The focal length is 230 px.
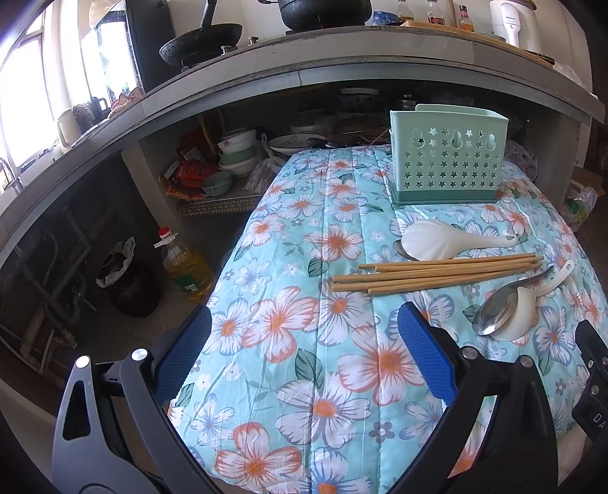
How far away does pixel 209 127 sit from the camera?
90.8 centimetres

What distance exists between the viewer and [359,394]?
14.4 cm

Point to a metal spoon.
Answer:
(502, 308)

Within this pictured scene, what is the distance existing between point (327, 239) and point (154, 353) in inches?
9.64

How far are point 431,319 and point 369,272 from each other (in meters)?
0.087

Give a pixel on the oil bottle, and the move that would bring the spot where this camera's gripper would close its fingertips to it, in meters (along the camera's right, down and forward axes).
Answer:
[187, 269], offset (-0.444, 0.068, 0.665)

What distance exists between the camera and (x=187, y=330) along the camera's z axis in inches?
3.19

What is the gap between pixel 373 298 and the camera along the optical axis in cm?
21.5

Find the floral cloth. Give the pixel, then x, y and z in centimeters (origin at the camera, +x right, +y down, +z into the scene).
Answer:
[289,323], at (-1.5, 7.5, 20.6)

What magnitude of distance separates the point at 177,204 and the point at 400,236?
2.612 feet

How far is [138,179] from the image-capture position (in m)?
0.685

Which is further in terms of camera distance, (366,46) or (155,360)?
(366,46)

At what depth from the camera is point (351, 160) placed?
46.1 centimetres

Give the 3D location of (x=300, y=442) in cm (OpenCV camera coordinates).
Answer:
(-0.4, 14.7, 12.3)

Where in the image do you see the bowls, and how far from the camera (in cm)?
[236,148], 75.8 cm

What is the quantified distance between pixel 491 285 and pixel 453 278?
52mm

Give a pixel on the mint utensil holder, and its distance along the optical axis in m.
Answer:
(448, 156), 0.268 m

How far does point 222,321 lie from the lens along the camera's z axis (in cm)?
22.6

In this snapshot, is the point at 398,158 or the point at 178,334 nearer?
the point at 178,334

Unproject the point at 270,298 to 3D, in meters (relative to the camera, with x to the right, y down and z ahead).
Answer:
(-0.036, 0.059, 0.234)

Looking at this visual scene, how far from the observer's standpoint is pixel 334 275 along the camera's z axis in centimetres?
24.7

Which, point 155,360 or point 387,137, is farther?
point 387,137
